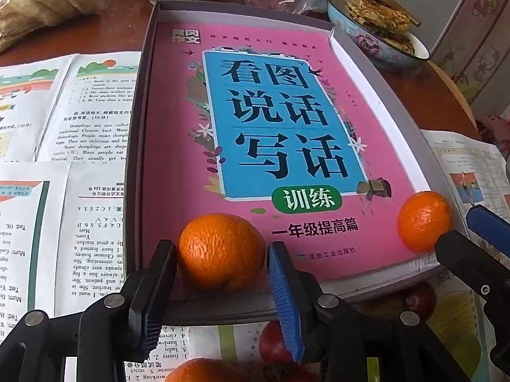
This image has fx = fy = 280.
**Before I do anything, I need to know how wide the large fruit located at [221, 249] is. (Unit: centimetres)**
roughly 4 centimetres

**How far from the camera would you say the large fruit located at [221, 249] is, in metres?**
Looks like 0.11 metres.

